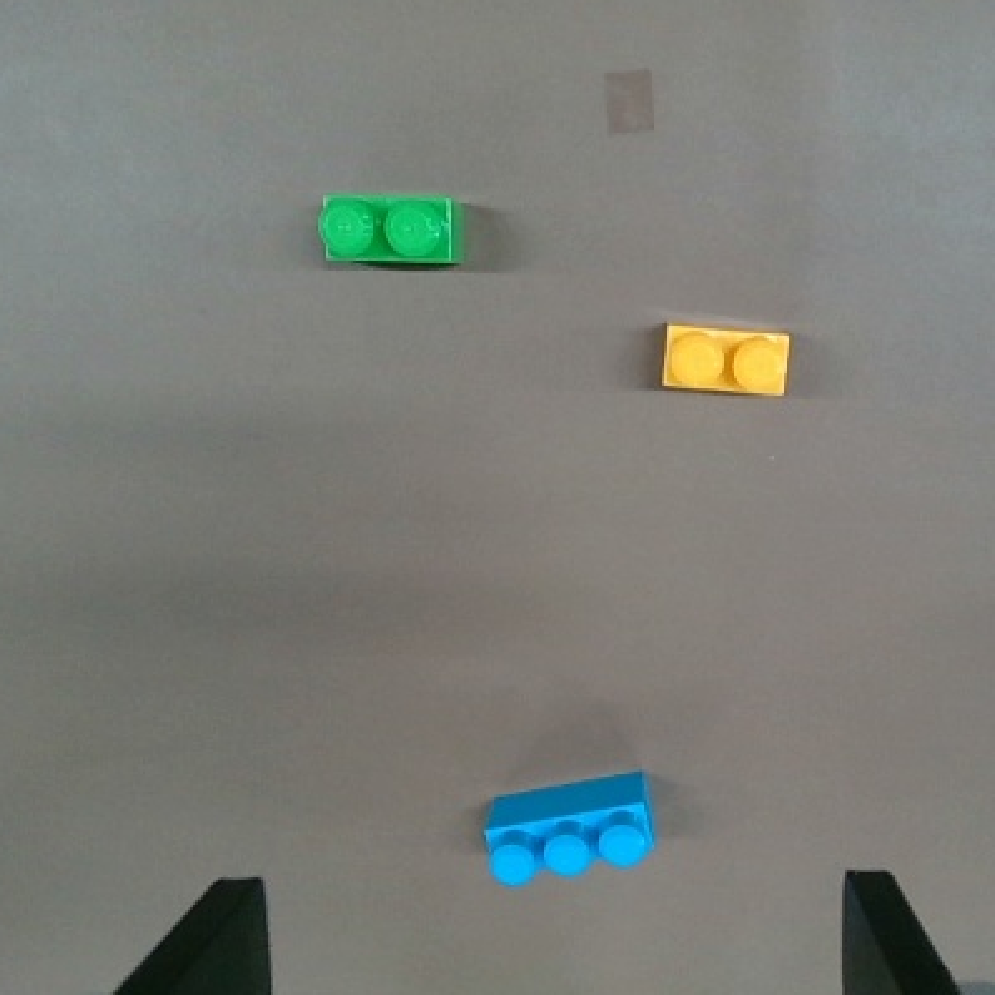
(1) To give the blue brick at column 570, row 833 more sideways clearance from the yellow block at column 728, row 362, which way should the blue brick at column 570, row 833 be slid in the image, left or right?
(1) right
(2) left
Solution: 2
(2) Placing a thin print of this photo face down on a lightbox and looking down through the paper, which side would the yellow block at column 728, row 362 appear on: right or left?
(1) right
(2) left
Solution: 2
